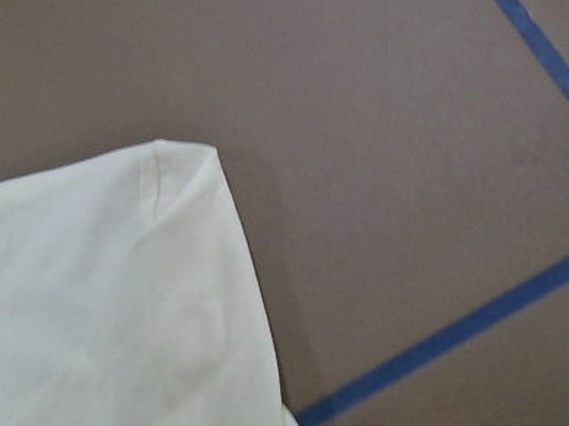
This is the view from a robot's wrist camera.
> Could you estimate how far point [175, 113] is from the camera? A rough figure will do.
Approx. 388 mm.
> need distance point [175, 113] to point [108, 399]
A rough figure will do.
Approx. 158 mm.
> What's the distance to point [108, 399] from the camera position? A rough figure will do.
Approx. 338 mm.
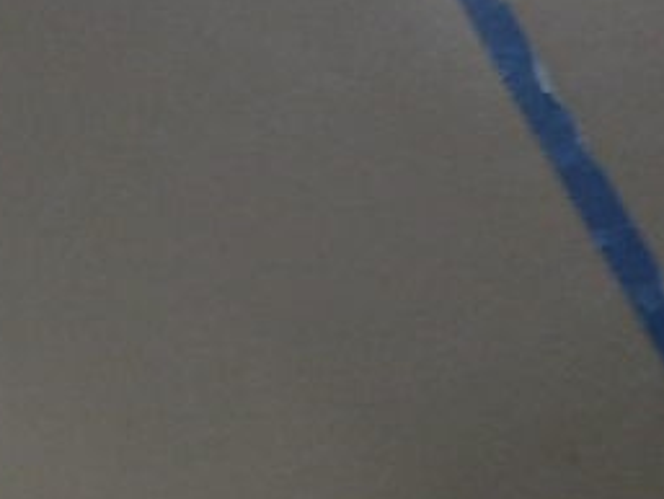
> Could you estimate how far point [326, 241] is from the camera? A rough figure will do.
Approx. 311 mm.
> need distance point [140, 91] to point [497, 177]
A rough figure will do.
Approx. 102 mm.
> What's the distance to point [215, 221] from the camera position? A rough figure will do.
Approx. 320 mm.
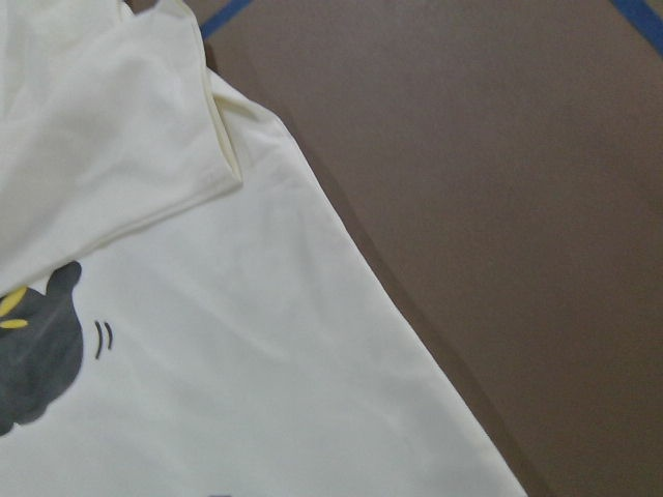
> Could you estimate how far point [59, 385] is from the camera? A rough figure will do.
Approx. 280 mm.
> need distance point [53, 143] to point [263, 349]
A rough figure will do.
Approx. 193 mm.
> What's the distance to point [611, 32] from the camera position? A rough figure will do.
Approx. 207 mm.
